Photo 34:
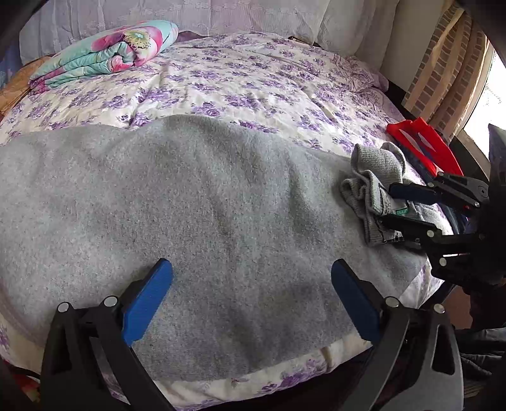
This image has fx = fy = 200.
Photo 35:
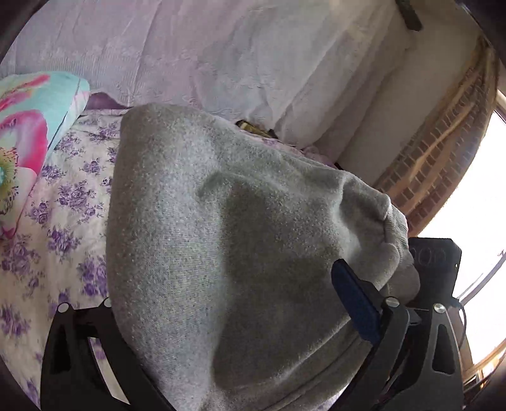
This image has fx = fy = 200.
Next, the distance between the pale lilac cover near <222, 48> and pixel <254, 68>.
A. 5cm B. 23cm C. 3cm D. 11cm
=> D. 11cm
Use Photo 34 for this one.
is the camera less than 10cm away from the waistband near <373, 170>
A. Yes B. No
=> B. No
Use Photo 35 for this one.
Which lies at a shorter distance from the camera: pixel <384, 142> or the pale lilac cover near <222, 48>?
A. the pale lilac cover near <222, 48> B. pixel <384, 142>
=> A. the pale lilac cover near <222, 48>
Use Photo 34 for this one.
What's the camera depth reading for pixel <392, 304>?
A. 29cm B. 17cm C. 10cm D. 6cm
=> D. 6cm
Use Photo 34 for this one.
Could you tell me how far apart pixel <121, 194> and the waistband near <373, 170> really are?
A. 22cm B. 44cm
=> A. 22cm
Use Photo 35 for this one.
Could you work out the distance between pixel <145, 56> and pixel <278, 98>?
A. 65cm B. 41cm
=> B. 41cm
